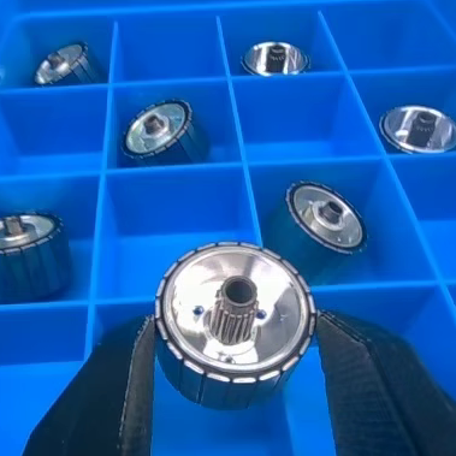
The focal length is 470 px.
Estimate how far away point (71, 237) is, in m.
0.188
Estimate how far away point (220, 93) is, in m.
0.202
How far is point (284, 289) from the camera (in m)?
0.111
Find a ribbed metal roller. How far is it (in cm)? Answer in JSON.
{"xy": [234, 303], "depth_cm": 9.9}
